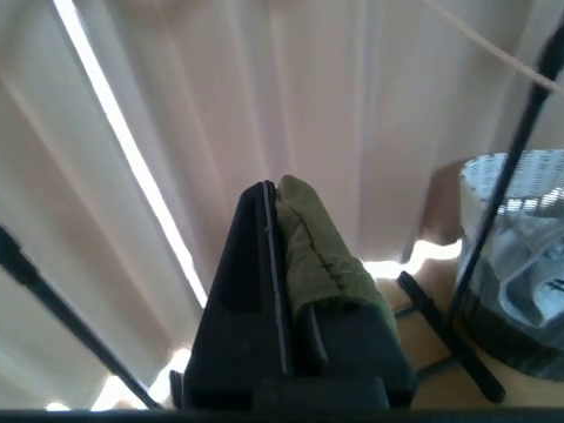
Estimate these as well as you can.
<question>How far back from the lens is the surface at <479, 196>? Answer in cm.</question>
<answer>82.9 centimeters</answer>
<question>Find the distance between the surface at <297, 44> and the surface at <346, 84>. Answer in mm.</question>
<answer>108 millimeters</answer>
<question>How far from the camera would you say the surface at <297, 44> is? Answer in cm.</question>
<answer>59.3 centimeters</answer>
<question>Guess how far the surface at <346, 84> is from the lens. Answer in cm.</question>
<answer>64.9 centimeters</answer>
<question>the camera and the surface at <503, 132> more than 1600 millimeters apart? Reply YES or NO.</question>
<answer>NO</answer>
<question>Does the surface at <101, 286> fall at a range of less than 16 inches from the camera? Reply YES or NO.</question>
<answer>NO</answer>
